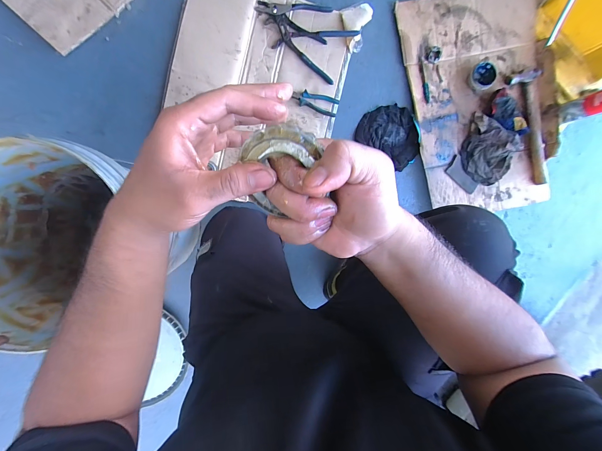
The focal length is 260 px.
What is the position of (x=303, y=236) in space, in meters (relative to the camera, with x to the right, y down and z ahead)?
(0.002, 0.009, 0.212)

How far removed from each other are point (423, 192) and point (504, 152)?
28.6 cm

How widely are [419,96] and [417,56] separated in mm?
124

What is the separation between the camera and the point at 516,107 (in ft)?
2.607

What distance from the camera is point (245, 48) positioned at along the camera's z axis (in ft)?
2.410

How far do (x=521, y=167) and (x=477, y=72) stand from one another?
32.6 cm

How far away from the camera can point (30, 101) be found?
722 millimetres

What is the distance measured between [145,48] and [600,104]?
4.153ft

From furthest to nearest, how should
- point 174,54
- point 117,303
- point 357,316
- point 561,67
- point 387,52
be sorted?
point 561,67
point 387,52
point 174,54
point 357,316
point 117,303

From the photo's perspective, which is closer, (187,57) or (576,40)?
(187,57)

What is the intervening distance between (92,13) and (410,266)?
1.006 meters

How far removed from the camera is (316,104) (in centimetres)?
75.8

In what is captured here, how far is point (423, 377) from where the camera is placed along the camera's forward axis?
326mm

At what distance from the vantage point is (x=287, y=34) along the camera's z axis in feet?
2.433

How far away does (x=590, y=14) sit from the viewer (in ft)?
2.717

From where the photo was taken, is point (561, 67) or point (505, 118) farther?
point (561, 67)

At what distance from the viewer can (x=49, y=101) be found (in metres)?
0.721

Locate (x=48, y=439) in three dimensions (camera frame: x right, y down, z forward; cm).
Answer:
(-20.3, 17.2, 21.2)

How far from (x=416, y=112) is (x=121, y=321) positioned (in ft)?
2.779

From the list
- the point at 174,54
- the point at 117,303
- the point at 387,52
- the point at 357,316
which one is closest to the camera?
the point at 117,303

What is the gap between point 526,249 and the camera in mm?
954

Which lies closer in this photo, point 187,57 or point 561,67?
point 187,57

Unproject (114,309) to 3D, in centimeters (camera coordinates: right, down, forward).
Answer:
(-15.7, 7.1, 22.2)
